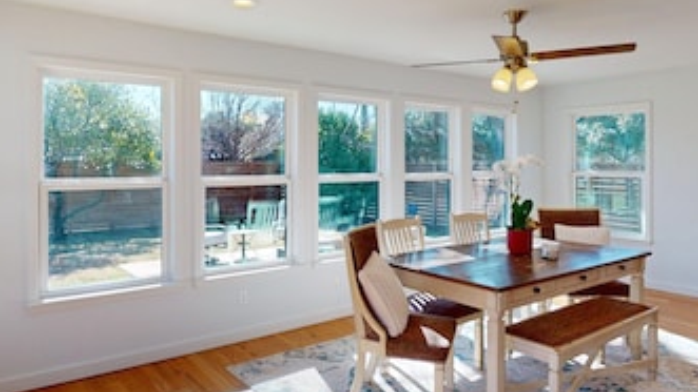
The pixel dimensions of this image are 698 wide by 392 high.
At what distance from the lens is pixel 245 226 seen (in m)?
4.31

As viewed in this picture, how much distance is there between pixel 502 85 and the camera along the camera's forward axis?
10.8ft

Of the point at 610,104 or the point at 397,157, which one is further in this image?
the point at 610,104

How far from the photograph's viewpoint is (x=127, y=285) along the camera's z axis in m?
3.69

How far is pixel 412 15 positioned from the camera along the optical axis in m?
3.49

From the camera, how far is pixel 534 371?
370 centimetres

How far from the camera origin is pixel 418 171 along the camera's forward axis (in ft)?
18.2

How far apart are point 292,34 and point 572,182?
425 cm

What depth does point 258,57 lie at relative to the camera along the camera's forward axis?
4185mm

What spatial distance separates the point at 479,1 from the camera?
126 inches

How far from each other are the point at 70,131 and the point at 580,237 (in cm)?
385

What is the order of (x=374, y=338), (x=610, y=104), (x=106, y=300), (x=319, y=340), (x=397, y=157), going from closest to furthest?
(x=374, y=338), (x=106, y=300), (x=319, y=340), (x=397, y=157), (x=610, y=104)

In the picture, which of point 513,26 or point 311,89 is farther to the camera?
point 311,89

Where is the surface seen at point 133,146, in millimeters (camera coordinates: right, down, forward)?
(-1522, -356, 3672)

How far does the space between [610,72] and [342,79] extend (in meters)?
3.06

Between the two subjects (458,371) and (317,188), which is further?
(317,188)

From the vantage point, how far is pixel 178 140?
3.79m

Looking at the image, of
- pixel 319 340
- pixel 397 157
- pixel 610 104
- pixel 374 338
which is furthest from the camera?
pixel 610 104

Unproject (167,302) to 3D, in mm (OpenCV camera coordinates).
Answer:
(-1305, 751, 3817)

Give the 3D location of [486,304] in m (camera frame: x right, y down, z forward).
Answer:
(0.70, 0.55, 2.85)

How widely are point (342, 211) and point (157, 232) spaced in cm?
175

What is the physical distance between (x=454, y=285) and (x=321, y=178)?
1.99 m

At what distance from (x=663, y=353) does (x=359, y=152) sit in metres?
2.82
